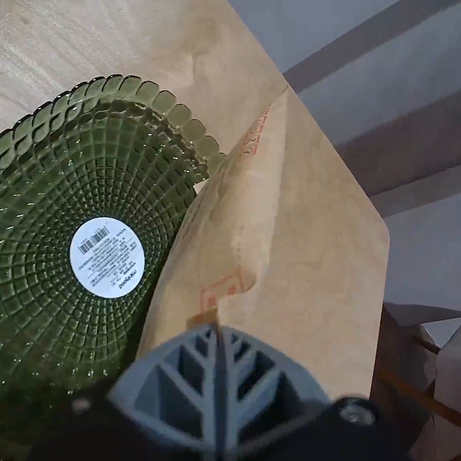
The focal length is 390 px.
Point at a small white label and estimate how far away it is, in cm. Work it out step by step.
Location: (108, 260)
Edges: (94, 218), (120, 296)
Apparent size = sqrt((120 - 94)^2 + (296 - 218)^2) = 82 px
Actual size: about 4.5 cm
Depth = focal length * actual size / apparent size = 390 * 4.5 / 82 = 21.4 cm
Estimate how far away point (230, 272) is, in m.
0.135
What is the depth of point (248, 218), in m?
0.145
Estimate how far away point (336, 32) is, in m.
1.209
